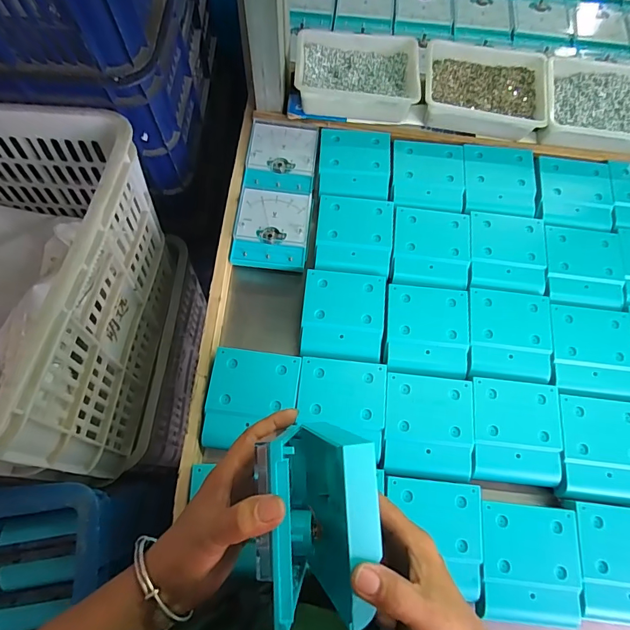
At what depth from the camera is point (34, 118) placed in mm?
497

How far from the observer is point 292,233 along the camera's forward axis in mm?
554

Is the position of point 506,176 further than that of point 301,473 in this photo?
Yes

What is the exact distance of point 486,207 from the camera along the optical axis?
1.861 feet

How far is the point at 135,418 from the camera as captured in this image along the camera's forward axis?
0.628 m

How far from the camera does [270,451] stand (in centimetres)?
26.8

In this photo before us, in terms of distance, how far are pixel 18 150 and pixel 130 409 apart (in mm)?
385

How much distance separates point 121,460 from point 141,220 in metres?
0.346

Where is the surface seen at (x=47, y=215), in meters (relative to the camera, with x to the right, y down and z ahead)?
(-0.420, -0.156, 0.646)

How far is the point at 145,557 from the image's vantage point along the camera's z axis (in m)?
0.276

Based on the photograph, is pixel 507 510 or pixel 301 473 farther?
pixel 507 510

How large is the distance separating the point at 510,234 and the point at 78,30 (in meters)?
0.551

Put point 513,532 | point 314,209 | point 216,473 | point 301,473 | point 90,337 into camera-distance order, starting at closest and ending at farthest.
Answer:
1. point 216,473
2. point 301,473
3. point 513,532
4. point 90,337
5. point 314,209

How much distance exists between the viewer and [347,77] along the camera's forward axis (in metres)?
0.596

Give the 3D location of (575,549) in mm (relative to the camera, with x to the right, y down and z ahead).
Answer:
(275, 246, 433)

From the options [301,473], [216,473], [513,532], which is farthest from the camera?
[513,532]

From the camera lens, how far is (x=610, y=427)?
18.72 inches

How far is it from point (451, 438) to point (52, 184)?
25.11 inches

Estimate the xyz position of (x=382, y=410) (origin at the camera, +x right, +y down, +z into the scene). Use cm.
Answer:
(7.8, 11.0, 47.3)

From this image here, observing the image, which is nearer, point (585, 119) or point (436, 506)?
point (436, 506)

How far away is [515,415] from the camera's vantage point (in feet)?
1.565

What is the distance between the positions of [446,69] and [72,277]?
1.871ft

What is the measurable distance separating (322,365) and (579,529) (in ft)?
1.064
